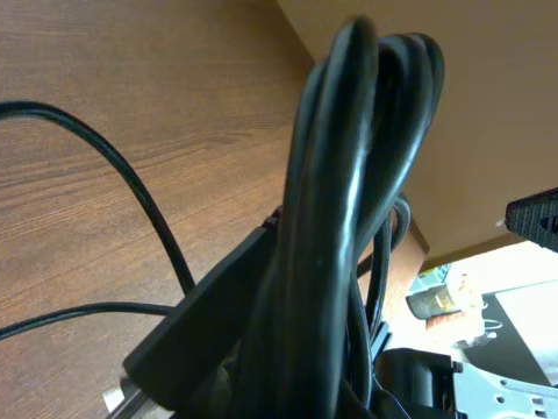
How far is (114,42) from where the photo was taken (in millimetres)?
476

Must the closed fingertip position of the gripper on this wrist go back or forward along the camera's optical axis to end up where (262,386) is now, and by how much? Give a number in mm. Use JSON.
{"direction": "back", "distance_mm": 32}

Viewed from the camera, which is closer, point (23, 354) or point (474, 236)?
point (23, 354)

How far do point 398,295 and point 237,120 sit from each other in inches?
16.47

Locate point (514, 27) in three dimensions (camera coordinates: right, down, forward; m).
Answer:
(0.416, -0.321, 0.656)

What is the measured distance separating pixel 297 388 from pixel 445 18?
82.4cm

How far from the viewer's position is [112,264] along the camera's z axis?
1.162 feet

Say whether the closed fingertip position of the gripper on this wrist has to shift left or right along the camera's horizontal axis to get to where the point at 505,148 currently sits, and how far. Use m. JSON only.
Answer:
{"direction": "right", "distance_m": 0.434}

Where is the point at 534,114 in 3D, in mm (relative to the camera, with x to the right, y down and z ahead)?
(464, -172, 675)

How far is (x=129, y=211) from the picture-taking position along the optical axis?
390 mm

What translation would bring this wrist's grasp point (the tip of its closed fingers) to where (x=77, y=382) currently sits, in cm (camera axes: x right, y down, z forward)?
(-15.9, 10.2, 20.1)

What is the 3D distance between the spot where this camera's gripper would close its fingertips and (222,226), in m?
0.38

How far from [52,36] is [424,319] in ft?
7.87

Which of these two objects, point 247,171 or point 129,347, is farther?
point 247,171

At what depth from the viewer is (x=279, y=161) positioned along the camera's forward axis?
0.61m

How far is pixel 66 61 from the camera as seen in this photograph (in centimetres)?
41.5

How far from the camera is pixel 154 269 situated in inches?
14.96

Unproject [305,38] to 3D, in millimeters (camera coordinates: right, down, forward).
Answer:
(61, -398, 880)

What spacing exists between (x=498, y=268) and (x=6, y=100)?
243.9 cm

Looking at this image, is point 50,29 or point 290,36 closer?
point 50,29

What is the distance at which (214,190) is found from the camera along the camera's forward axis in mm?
483

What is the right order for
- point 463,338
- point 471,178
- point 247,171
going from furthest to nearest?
point 463,338, point 471,178, point 247,171

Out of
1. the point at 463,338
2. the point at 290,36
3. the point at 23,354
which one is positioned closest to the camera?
the point at 23,354

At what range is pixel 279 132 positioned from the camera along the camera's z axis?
64.6cm

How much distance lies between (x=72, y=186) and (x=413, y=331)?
2234 mm

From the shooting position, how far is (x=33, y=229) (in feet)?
1.05

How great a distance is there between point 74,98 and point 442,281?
2.08 metres
